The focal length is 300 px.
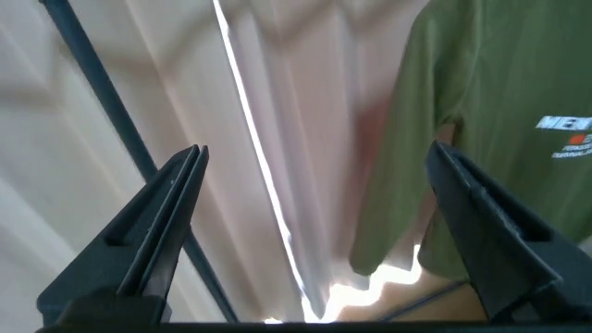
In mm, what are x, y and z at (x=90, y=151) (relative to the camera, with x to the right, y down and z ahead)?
(-326, -24, 482)

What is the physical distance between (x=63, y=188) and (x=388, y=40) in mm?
613

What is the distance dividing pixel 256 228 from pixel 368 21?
47.0 cm

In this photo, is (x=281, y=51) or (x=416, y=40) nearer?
(x=416, y=40)

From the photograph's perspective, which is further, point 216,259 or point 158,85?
point 216,259

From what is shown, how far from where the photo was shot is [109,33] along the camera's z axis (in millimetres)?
408

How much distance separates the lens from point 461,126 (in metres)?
0.420

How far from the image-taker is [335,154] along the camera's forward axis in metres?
0.664

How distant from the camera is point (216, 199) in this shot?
0.633m

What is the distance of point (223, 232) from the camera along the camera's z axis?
2.300ft

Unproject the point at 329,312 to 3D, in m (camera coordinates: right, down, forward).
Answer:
(0.125, 0.492, 1.008)

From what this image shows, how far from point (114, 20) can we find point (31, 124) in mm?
194

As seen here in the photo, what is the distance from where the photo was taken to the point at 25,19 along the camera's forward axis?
0.355 meters

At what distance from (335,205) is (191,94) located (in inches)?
17.57

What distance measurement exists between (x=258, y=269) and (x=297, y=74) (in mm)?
516

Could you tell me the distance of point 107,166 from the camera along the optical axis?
49.8 cm

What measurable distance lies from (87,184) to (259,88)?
0.336 metres

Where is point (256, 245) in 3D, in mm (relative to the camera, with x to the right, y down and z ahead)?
(-86, 191, 725)

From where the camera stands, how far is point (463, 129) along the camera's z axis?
42.1cm

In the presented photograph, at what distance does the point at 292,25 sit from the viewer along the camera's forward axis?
49.2cm

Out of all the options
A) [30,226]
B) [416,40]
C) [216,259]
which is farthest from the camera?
[216,259]

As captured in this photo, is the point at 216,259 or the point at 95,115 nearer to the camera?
the point at 95,115

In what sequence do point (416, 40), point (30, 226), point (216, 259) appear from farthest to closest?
point (216, 259), point (30, 226), point (416, 40)
